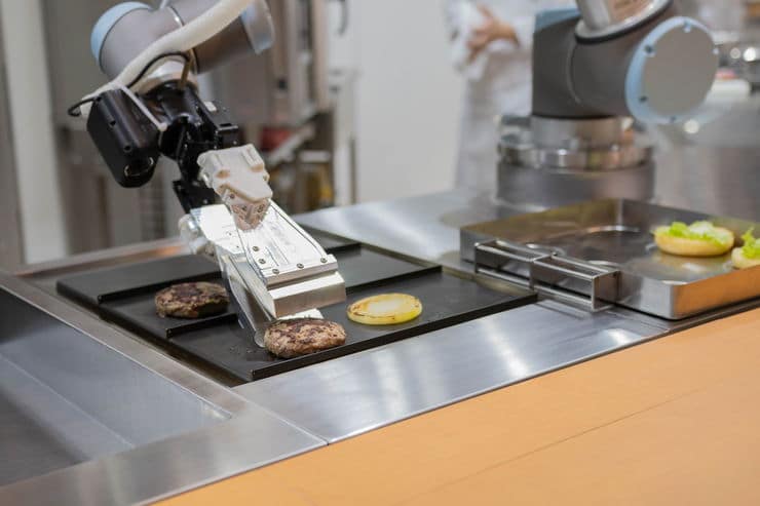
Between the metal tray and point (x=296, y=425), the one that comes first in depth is point (x=296, y=425).
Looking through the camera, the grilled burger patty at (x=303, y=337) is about 1.62 meters away.
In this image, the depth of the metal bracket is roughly 1.81 meters.
